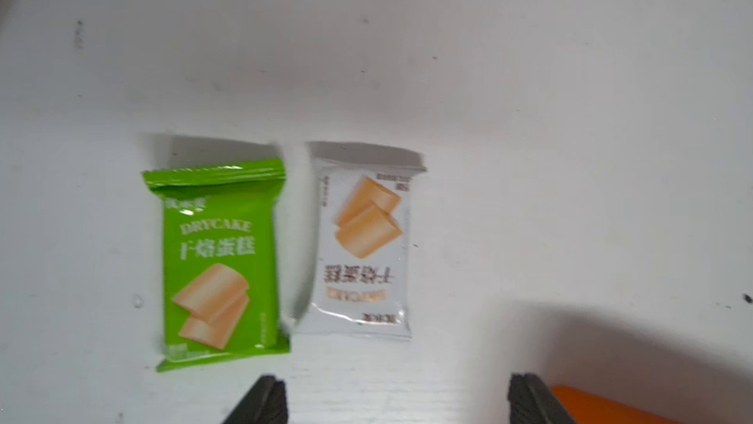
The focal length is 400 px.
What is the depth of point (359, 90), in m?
0.191
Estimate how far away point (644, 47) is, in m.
0.217
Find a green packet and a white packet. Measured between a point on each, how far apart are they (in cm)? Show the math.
Green packet: at (220, 260), depth ≈ 16.7 cm
White packet: at (357, 302), depth ≈ 17.8 cm
Offset in the image plane ≈ 6.0 cm
Depth offset = 17.8 - 16.7 = 1.1 cm
Straight-line distance = √(offset in the image plane² + depth offset²) = √(6.0² + 1.1²) = 6.1 cm
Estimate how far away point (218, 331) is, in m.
0.168
